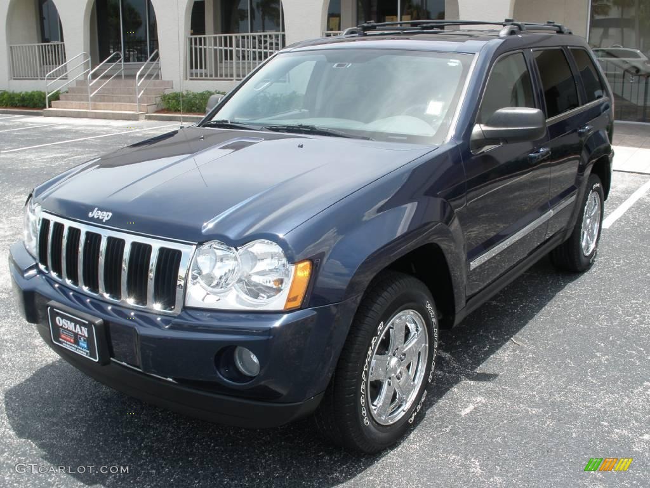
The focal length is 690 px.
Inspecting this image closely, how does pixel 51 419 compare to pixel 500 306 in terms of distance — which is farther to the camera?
pixel 500 306

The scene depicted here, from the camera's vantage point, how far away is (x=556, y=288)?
513 cm

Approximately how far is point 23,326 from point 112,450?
1.69 m

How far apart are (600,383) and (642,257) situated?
256 centimetres

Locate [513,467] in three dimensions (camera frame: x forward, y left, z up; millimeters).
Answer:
(2920, -795, -943)

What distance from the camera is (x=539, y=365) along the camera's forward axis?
3873 millimetres

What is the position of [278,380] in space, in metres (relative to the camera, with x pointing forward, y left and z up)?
(2.48, 0.17, -0.49)

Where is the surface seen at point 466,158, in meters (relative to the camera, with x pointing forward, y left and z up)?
(3.42, -0.70, 0.42)

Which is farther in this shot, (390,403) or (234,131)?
(234,131)

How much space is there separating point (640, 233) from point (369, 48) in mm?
3890

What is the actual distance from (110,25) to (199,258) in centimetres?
2228

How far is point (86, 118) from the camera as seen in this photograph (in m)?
18.0

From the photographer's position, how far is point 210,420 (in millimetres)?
2609

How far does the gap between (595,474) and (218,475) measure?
1569 millimetres

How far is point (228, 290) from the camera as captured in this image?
2521 millimetres

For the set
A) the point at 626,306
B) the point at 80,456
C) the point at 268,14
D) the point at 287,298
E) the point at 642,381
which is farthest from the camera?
the point at 268,14

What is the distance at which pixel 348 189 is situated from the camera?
9.23ft

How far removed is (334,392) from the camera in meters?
2.72

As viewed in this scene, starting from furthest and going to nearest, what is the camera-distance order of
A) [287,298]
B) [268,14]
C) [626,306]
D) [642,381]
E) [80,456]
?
[268,14]
[626,306]
[642,381]
[80,456]
[287,298]

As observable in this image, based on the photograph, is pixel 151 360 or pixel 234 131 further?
pixel 234 131

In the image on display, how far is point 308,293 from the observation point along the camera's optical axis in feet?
8.19

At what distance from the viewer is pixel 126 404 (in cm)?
344

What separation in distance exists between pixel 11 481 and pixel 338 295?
1560mm
